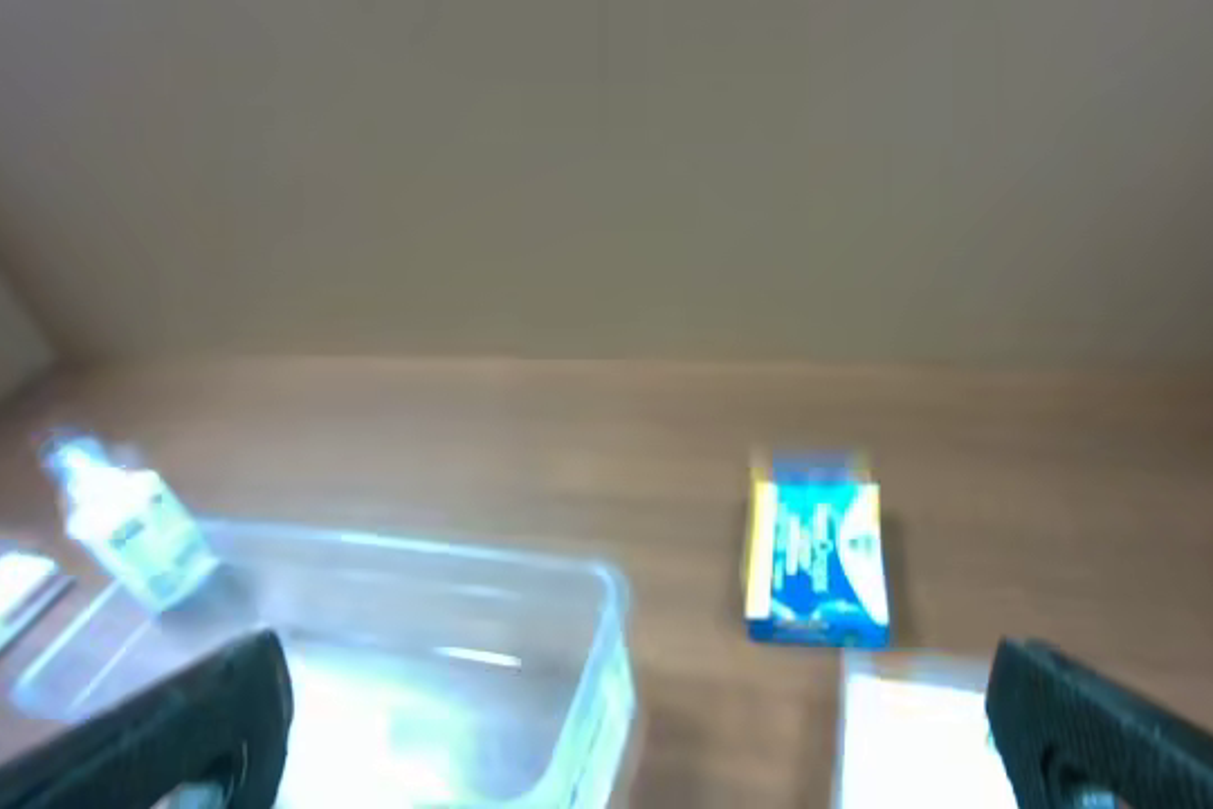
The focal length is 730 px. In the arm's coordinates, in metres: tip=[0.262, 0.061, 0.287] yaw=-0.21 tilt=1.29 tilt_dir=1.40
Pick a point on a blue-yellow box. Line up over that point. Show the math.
Blue-yellow box: pixel (816, 558)
Going straight down, the gripper lands: below the picture
Error right in the picture ≈ 0.056 m
Error up in the picture ≈ 0.237 m
Picture right, in the arm's axes = (cos(yaw), sin(yaw)) = (cos(-0.21), sin(-0.21)) = (0.978, -0.208)
Picture up, in the arm's axes = (-sin(yaw), cos(yaw)) = (0.208, 0.978)
Move = error right * picture right + error up * picture up = 0.056 * (0.978, -0.208) + 0.237 * (0.208, 0.978) = (0.104, 0.220) m
Goal = tip + move = (0.262, 0.061) + (0.104, 0.220) = (0.366, 0.281) m
Distance to move = sqrt(0.104^2 + 0.220^2) = 0.243 m
Lined up already (within 0.02 m)? 0.243 >= 0.02, so no
